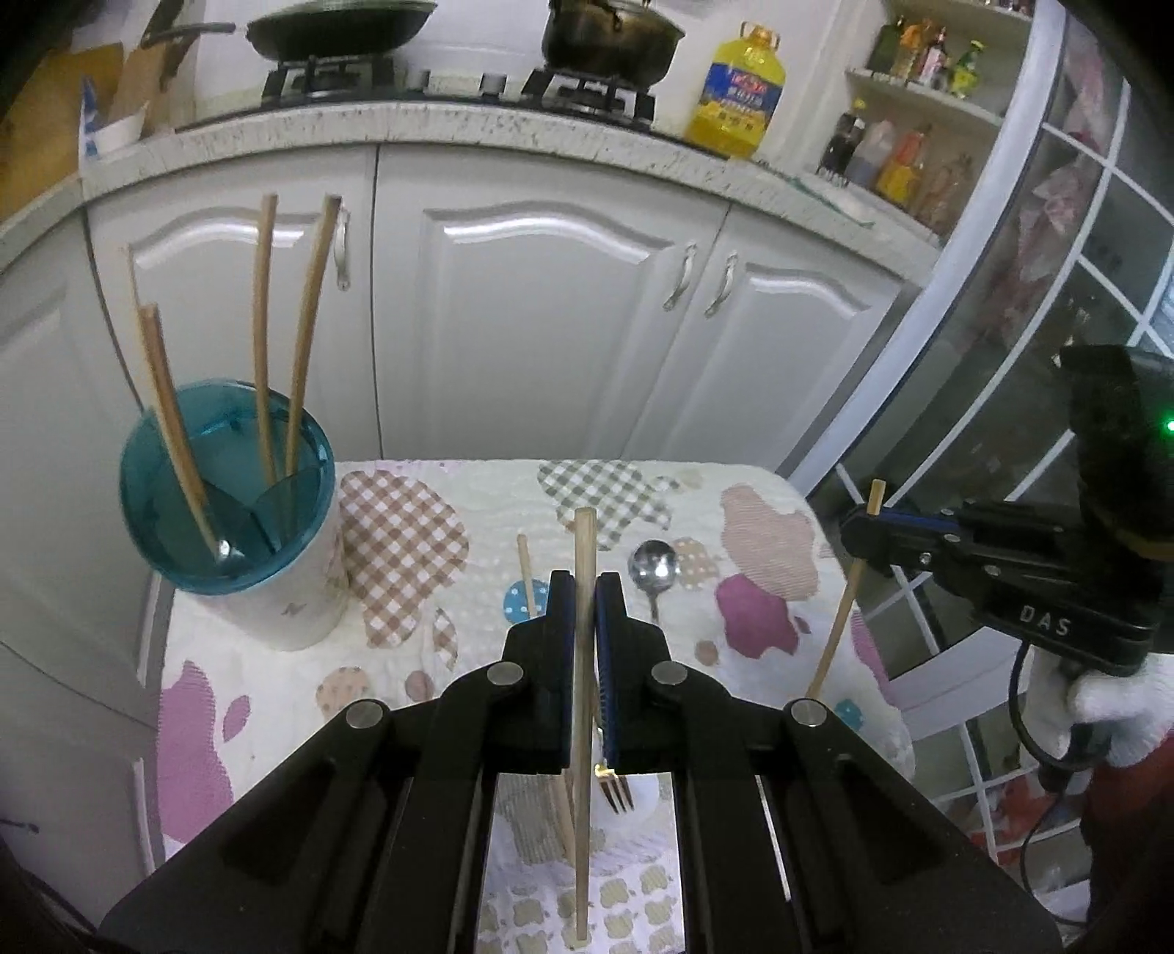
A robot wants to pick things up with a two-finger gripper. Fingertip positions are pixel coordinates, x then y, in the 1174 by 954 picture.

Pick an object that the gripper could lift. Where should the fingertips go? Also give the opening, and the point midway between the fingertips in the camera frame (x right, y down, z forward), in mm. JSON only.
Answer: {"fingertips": [[613, 565], [684, 567]], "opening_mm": 61, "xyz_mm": [54, 67, 345]}

